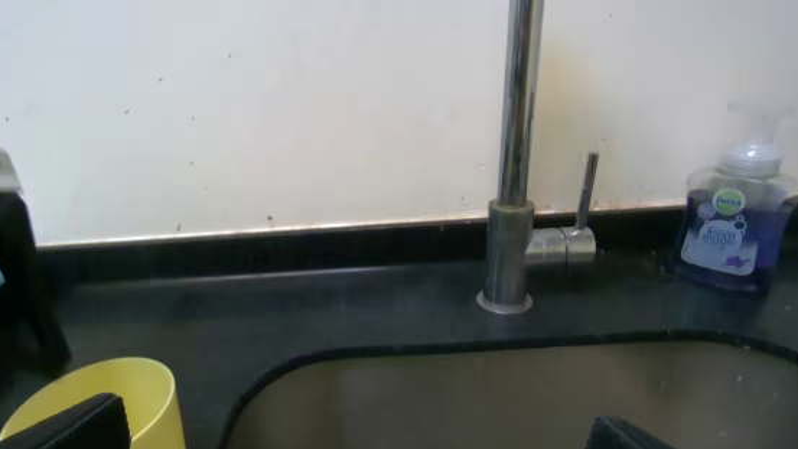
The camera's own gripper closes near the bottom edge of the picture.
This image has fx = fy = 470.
Measured at the fingertips, my distance to the faucet at (523, 246) is 32.1 cm.
Measured at the fingertips, my distance to the soap bottle at (743, 197) is 44.5 cm.
